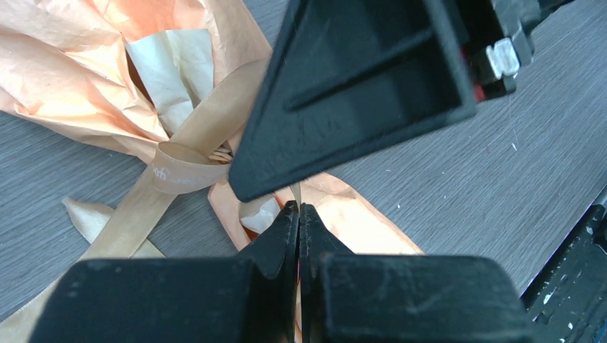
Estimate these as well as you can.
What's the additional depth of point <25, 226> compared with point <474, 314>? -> Estimated 6.8 inches.
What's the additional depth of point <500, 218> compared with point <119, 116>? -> Estimated 4.8 inches.
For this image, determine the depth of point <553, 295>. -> Point <553, 295> sits about 10.8 inches away.
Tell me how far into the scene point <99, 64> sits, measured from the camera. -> Point <99, 64> sits about 6.2 inches away.
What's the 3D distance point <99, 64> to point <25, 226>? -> Looks like 5.1 inches.
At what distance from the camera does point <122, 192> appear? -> 8.8 inches.
